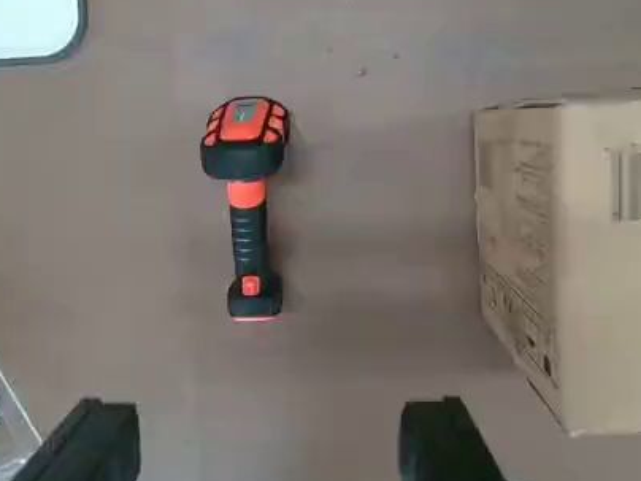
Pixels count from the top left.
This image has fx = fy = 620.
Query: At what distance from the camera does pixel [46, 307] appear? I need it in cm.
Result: 62.4 centimeters
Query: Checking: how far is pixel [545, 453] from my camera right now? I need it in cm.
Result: 63.8 centimeters
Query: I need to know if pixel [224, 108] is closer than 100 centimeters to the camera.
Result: Yes
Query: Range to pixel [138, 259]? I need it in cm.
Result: 61.0 centimeters
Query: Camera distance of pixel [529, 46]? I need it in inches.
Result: 22.0 inches
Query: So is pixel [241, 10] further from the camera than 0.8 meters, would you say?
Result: No
